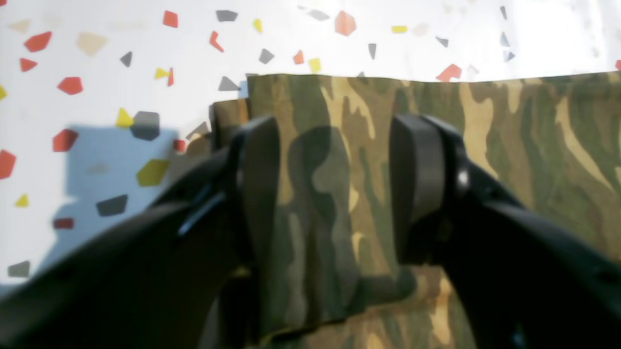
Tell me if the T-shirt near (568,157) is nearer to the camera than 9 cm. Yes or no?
No

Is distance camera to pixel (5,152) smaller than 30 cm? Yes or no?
Yes

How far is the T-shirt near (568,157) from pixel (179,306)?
20.3 cm

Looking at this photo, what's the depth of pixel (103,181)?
16.1 cm

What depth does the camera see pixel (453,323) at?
16.7 cm

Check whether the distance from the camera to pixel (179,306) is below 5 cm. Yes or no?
No

